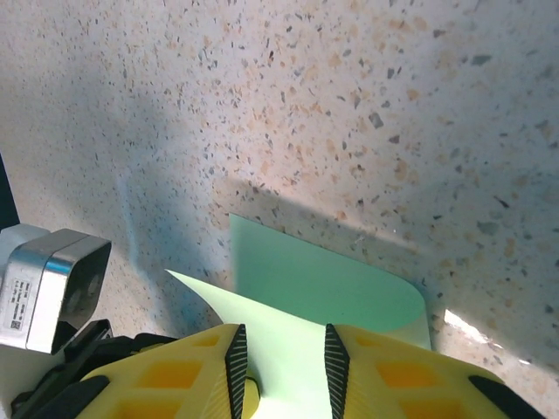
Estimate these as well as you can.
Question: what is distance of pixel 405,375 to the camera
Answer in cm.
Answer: 7.0 centimetres

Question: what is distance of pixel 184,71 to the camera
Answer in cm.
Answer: 15.0 centimetres

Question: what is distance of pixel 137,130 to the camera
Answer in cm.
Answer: 19.5 centimetres

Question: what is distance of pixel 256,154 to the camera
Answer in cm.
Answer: 13.3 centimetres

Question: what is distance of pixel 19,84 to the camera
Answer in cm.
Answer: 34.2 centimetres

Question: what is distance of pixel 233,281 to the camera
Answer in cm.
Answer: 16.7 centimetres

